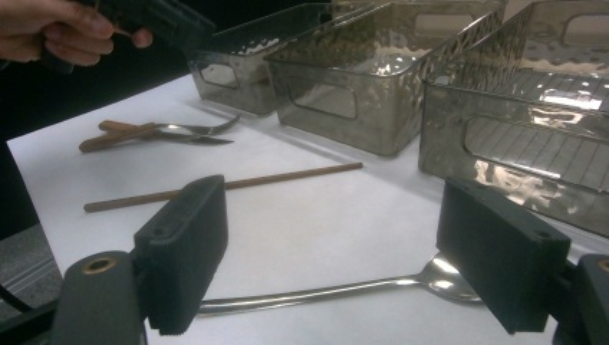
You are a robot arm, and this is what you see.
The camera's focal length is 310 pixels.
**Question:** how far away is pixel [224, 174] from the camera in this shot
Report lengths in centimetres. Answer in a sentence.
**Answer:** The camera depth at pixel [224, 174] is 29.8 cm.

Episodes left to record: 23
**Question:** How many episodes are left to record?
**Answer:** 23 episodes

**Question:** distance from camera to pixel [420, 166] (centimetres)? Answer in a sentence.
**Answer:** Seen from the camera, pixel [420, 166] lies at a depth of 25.3 cm.

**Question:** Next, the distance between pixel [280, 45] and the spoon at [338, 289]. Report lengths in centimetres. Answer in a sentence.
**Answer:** A string stretched from pixel [280, 45] to the spoon at [338, 289] would measure 28.1 cm.

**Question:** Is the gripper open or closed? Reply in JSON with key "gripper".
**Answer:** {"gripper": "open"}

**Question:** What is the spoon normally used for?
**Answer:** It is normally used for eating, stirring or serving food.

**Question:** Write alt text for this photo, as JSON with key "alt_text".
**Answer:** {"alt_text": "Utensils and a thin brown stick on a white tabletop beside clear, smoky-tinted bins, seen between dark gripper fingers"}

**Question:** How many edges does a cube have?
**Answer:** 12 edges

